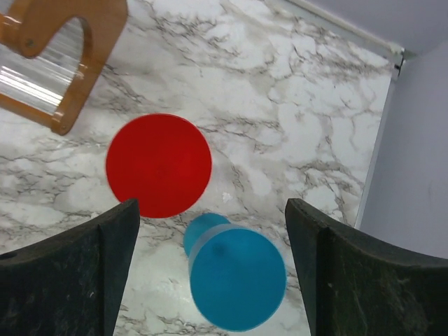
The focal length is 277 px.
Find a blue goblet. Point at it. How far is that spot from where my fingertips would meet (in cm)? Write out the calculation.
Where the fingertips would meet: at (212, 203), depth ~ 14.9 cm
Blue goblet: at (237, 287), depth ~ 24.9 cm
Forward = object depth - fingertip depth = 24.9 - 14.9 = 10.0 cm
Right of the fingertips ~ 1.7 cm
Down from the fingertips ~ 8.9 cm
Total distance = sqrt(forward**2 + right**2 + down**2) = sqrt(10.0**2 + 1.7**2 + 8.9**2) = 13.5 cm
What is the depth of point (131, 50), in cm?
38.1
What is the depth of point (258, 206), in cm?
40.5
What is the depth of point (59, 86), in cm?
35.7
